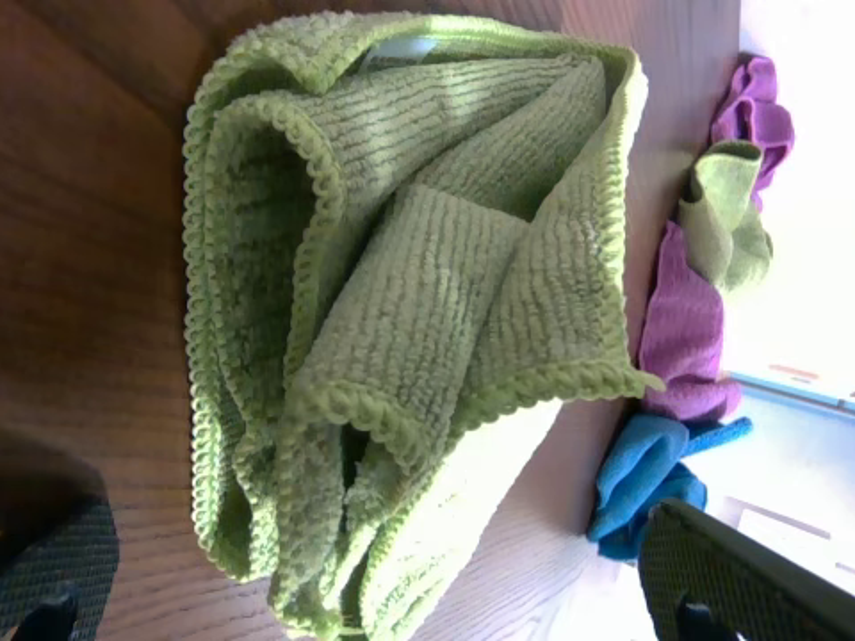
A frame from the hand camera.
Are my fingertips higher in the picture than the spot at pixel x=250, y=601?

yes

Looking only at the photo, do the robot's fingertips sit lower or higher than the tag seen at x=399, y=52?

lower

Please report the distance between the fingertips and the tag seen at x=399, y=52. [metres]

0.084

